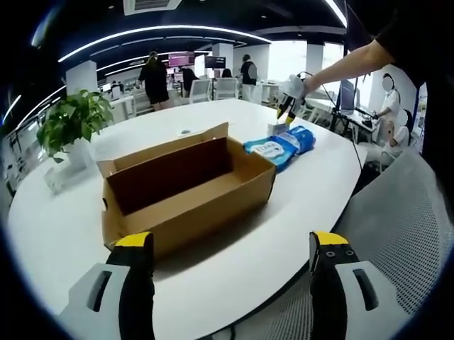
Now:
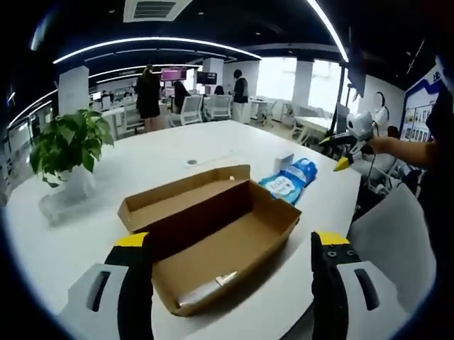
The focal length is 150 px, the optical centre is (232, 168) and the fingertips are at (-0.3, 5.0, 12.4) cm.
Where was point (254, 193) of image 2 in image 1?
[231, 150]
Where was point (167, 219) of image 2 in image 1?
[139, 168]
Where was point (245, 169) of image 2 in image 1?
[223, 127]
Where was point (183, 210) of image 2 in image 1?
[154, 158]
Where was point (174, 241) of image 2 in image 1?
[146, 192]
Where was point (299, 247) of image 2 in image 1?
[280, 211]
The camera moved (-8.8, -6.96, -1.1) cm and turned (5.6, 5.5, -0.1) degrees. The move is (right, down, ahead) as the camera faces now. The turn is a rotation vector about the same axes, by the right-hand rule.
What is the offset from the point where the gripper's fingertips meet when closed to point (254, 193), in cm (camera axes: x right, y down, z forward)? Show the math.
In image 1: (231, 150)
Lens distortion: small
Without the rotation = (231, 150) rotated by (-5.6, -5.5, 0.1) degrees = (217, 165)
Disparity in x = 217 - 254 = -37 px
Pixels from centre = 217 - 232 = -15 px
Depth = (focal length * move right - pixels from centre * move ahead) / disparity = (150 * (-8.8) - (-15) * (-1.1)) / (-37) = (-1320 - 16.5) / (-37) = -1336.5 / (-37) = 36.1 cm
Right of the camera: about 5.3 cm
Down from the camera: about 6.2 cm
Offset = (right, down, depth) - fingertips = (5.3, 6.2, 36.1) - (-0.3, 5.0, 12.4) = (5.6, 1.2, 23.7) cm
Would closing now pinch that exact spot? no
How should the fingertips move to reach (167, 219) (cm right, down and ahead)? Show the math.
In image 1: (139, 168)
Lens distortion: too large to triangulate
Depth by eye: about 23.9 cm
Right of the camera: about -11.7 cm
Down from the camera: about 9.2 cm
Offset = (right, down, depth) - fingertips = (-11.7, 9.2, 23.9) - (-0.3, 5.0, 12.4) = (-11.4, 4.2, 11.5) cm
Would closing now pinch that exact spot? no
